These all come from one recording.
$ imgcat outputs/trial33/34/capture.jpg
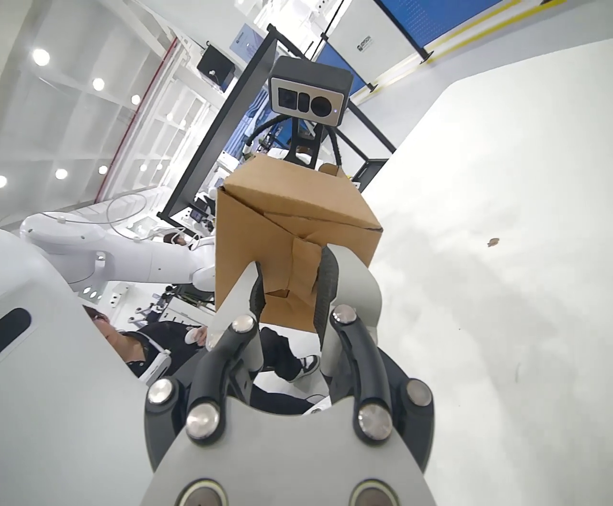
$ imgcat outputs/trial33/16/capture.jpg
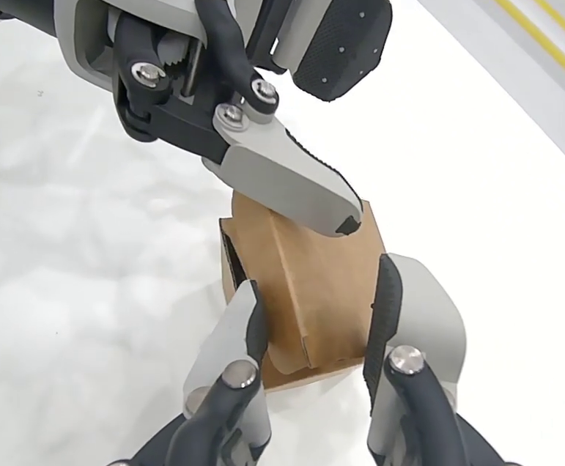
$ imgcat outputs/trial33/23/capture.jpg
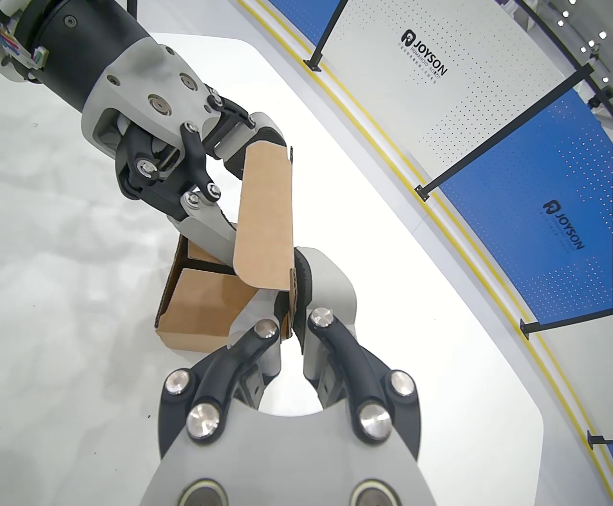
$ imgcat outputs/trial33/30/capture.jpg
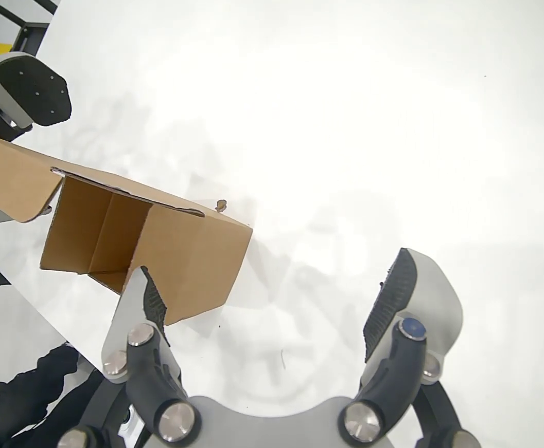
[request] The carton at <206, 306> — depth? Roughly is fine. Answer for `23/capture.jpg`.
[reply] about 132 millimeters
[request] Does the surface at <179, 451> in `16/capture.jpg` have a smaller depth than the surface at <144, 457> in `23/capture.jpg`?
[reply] yes
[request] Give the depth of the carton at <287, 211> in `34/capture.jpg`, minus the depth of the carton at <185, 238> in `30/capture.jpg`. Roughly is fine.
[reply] -38 millimeters
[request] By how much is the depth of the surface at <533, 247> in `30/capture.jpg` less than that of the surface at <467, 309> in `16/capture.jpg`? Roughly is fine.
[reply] 95 millimeters
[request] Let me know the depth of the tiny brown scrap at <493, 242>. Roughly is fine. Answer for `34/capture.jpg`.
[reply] about 282 millimeters
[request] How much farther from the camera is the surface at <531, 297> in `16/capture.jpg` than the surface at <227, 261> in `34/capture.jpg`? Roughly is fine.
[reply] 153 millimeters
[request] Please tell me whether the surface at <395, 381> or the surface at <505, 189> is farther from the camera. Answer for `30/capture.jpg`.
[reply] the surface at <505, 189>
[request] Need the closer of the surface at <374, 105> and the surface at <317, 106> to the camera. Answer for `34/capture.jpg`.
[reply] the surface at <317, 106>
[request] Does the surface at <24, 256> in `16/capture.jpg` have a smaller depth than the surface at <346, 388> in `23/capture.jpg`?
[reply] no
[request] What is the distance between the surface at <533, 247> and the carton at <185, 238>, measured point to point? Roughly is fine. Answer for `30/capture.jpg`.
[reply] about 252 millimeters
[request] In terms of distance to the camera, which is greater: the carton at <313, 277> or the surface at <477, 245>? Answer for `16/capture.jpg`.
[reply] the surface at <477, 245>
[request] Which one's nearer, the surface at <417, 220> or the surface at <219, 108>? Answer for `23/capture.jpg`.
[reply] the surface at <219, 108>
